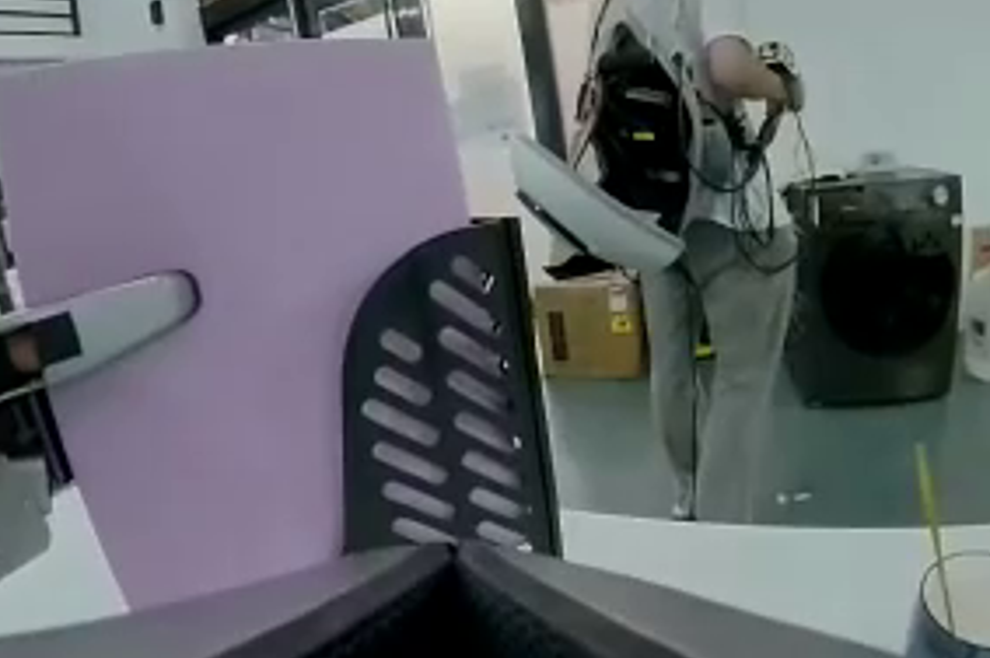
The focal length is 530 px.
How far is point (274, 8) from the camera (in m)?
3.595
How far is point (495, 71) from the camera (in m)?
3.151
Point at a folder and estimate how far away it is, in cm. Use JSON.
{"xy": [229, 327], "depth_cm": 25.1}
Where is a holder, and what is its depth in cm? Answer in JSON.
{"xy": [453, 393], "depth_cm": 27.8}
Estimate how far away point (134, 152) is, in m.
0.227
